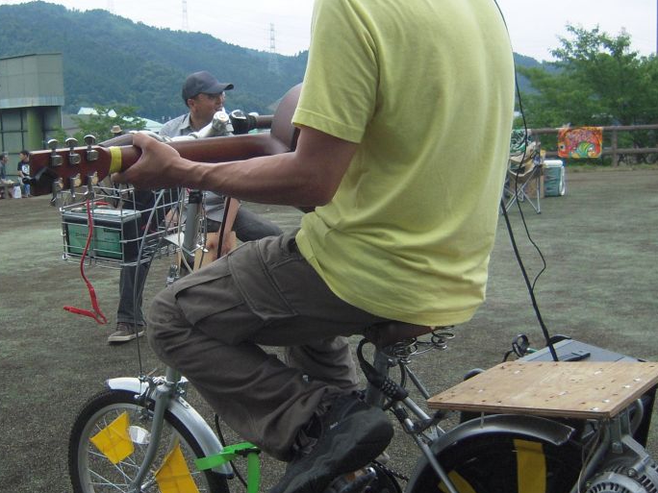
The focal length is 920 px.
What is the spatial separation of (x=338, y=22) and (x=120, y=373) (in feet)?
13.2

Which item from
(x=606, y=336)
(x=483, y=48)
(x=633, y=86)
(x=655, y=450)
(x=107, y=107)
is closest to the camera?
(x=483, y=48)

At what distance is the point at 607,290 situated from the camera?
8.11 metres

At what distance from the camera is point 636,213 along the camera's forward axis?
13714 millimetres

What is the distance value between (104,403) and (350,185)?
147 centimetres

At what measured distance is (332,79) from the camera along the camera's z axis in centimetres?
207

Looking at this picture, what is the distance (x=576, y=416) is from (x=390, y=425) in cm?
53

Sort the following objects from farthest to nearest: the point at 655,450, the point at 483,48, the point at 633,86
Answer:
1. the point at 633,86
2. the point at 655,450
3. the point at 483,48

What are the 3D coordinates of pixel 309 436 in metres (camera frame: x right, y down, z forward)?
(-0.06, 0.54, 2.57)

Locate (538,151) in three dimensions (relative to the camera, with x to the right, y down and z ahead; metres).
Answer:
(3.48, -1.58, 15.75)

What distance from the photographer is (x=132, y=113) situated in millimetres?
55775

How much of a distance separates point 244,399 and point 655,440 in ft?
8.59

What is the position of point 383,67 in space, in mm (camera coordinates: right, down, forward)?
(119, -399, 2091)

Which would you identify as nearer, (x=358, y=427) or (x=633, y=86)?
(x=358, y=427)

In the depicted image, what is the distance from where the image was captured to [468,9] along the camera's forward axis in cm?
222

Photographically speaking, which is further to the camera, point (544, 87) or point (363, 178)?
point (544, 87)

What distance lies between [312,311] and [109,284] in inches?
269

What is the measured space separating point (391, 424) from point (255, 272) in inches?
21.6

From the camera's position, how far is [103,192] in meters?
3.58

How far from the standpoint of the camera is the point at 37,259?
10858 millimetres

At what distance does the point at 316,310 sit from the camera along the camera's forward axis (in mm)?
2446

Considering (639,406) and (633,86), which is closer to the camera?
(639,406)

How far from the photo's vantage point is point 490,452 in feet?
7.67
